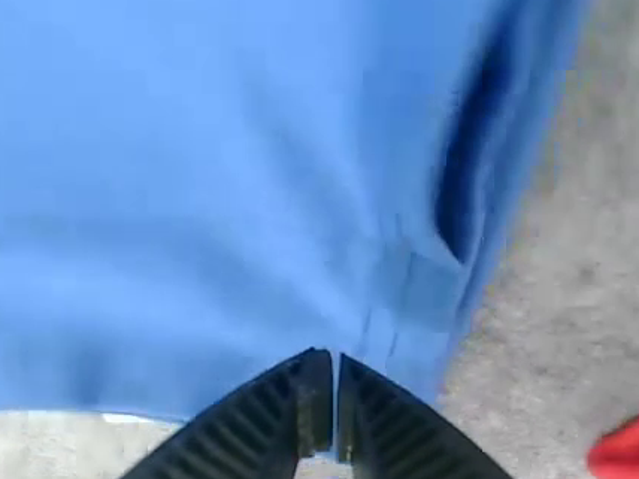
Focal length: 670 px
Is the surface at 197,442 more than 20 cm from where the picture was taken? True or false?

False

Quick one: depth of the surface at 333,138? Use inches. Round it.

5 in

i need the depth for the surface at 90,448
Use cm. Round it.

22 cm

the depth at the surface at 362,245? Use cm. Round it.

14 cm

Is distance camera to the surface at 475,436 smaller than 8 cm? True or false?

False

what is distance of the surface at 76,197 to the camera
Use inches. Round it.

6 in

